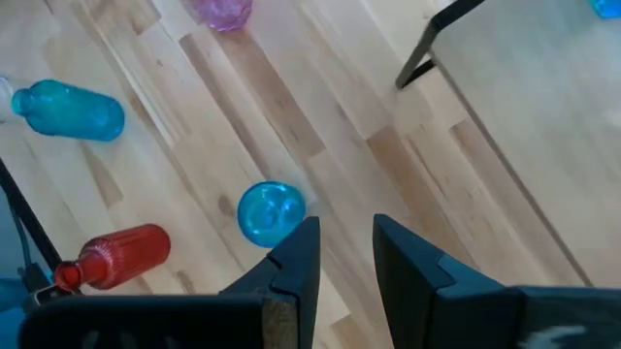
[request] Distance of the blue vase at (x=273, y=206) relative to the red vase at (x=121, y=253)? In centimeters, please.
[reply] 18.0 cm
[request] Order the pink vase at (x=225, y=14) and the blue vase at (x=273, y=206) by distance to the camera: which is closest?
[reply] the blue vase
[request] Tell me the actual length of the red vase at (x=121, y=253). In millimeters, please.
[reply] 129 mm
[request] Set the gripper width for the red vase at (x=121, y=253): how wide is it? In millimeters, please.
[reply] 57 mm
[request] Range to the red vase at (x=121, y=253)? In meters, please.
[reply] 0.341 m
